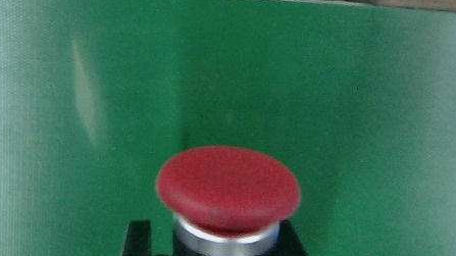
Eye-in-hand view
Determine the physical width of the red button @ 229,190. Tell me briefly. Width-wise, the red button @ 229,190 comes in at 41 millimeters.
